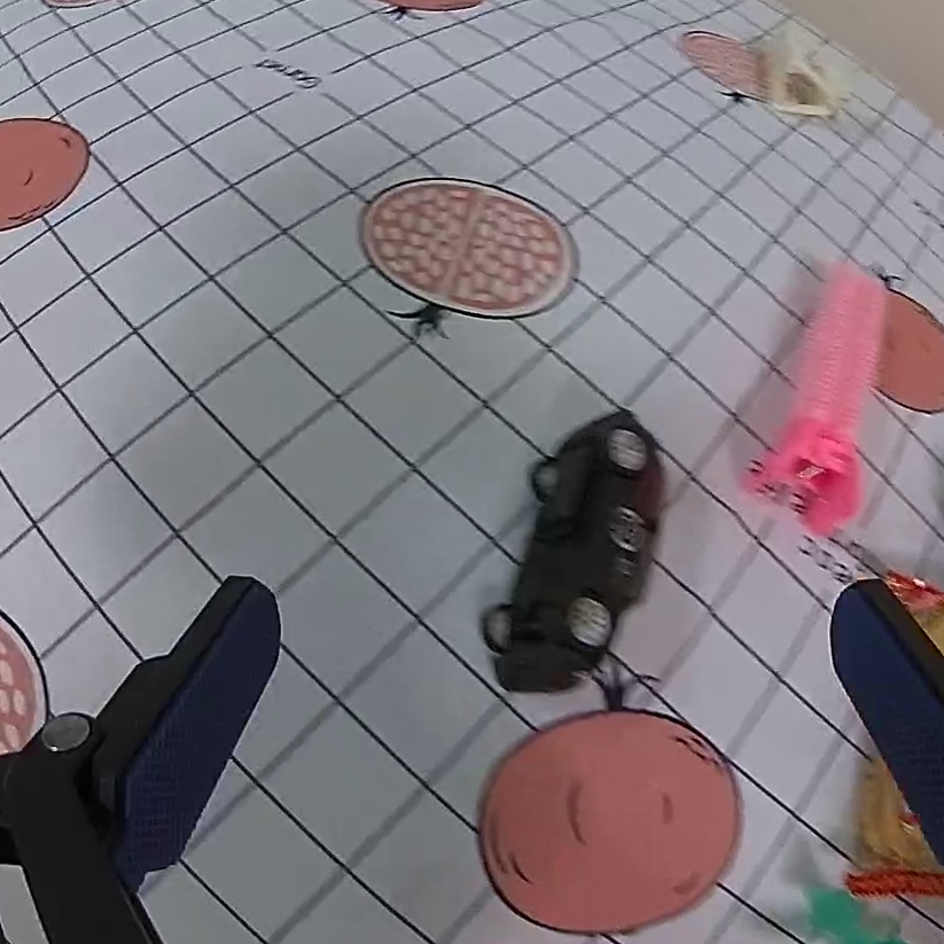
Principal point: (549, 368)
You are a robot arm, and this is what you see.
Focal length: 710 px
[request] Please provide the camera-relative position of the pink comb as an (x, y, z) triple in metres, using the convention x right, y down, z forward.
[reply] [0.087, 0.004, 0.208]
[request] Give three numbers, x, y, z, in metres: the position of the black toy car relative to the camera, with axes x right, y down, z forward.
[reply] [0.008, 0.037, 0.156]
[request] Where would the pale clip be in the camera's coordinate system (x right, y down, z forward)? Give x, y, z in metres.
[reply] [0.129, -0.158, 0.323]
